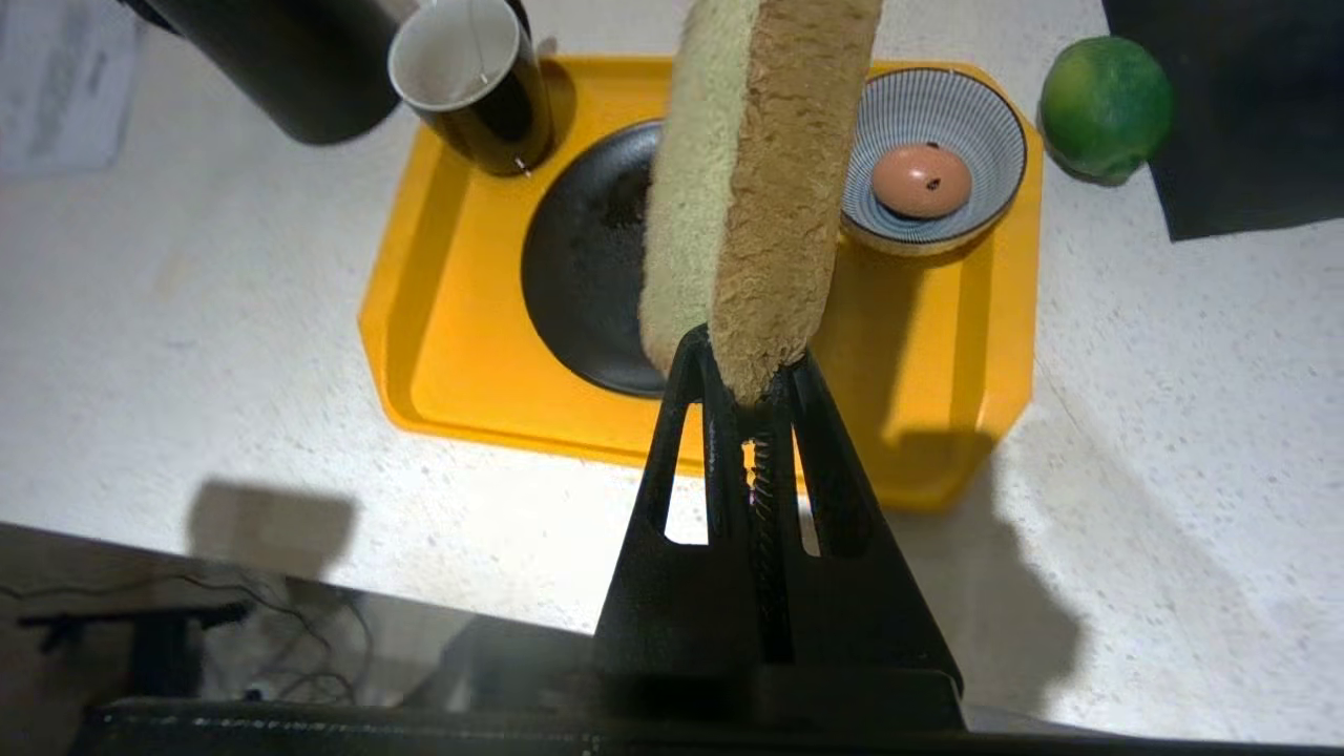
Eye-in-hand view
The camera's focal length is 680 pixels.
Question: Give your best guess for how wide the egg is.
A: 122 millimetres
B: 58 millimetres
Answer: B

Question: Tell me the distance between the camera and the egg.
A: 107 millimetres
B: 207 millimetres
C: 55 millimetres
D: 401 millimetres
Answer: D

